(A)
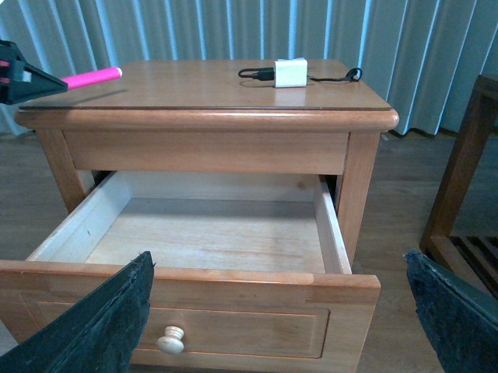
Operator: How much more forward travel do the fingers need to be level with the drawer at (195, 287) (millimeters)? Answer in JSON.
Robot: {"estimate_mm": 109}
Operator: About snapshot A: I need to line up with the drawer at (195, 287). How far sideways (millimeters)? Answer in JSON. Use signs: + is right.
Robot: {"right_mm": -54}
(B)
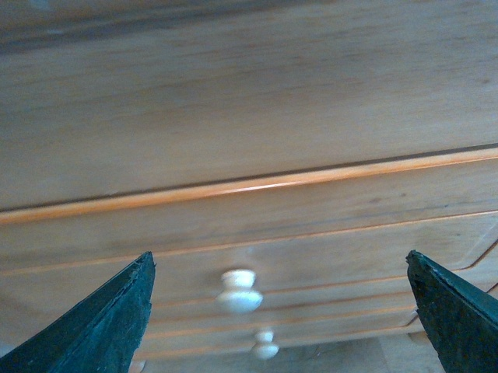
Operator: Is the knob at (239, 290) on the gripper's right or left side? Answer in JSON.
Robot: {"estimate": "left"}
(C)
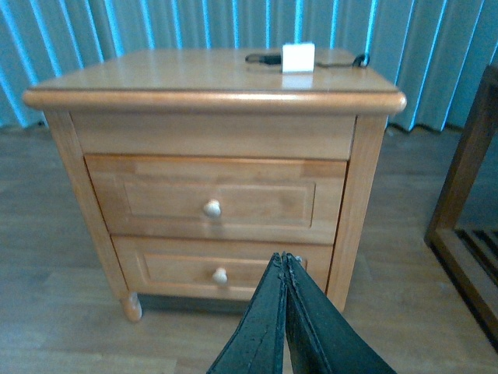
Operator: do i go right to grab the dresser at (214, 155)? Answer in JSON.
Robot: {"estimate": false}
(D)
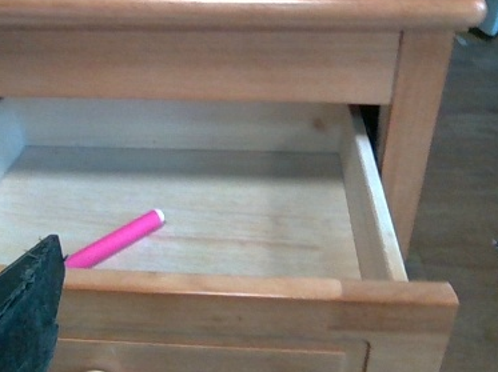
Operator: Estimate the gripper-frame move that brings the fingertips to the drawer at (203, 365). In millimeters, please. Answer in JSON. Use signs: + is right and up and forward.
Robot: {"right_mm": -22, "up_mm": -178, "forward_mm": 104}
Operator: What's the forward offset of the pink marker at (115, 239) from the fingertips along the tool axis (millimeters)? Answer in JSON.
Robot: {"estimate_mm": 246}
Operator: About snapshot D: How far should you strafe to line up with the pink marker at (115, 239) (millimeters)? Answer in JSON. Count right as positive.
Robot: {"right_mm": -99}
